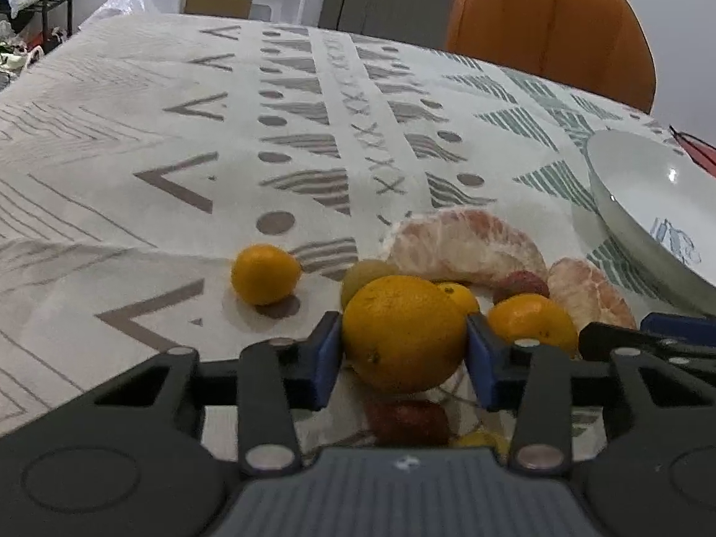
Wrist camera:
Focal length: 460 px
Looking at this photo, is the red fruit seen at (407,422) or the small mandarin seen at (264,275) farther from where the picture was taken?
It's the small mandarin.
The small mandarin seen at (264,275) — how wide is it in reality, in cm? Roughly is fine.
3 cm or so.
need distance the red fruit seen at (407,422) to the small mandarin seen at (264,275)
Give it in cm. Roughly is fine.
I get 8 cm.
